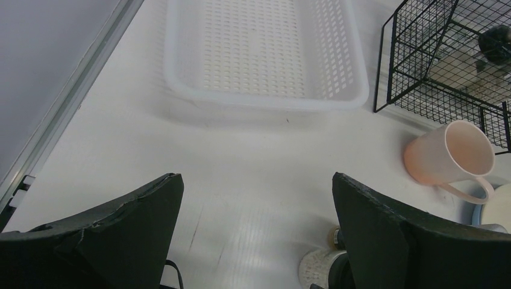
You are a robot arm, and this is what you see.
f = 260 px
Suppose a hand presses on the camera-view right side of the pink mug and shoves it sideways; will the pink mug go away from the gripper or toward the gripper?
Toward the gripper.

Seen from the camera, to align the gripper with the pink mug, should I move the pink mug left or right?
Left.

